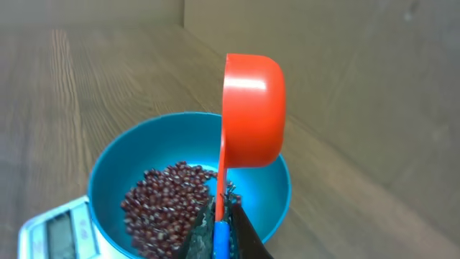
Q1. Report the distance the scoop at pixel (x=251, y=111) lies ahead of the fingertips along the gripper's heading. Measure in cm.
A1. Close to 2.1 cm.

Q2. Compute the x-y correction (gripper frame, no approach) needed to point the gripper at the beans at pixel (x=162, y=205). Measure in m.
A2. To center the beans at pixel (x=162, y=205) on the tool axis, the gripper moves 0.065 m left and 0.092 m down.

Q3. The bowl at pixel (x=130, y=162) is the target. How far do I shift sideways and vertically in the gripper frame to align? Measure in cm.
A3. The sideways and vertical offset from the gripper's axis to the bowl at pixel (x=130, y=162) is 10.0 cm left and 5.8 cm down.

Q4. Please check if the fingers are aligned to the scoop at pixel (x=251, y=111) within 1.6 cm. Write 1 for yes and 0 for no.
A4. 0

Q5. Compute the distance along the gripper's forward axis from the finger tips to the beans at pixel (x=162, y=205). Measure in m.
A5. 0.104 m forward.

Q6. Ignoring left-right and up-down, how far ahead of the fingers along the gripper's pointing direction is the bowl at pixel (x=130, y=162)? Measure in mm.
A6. About 128 mm along the axis.

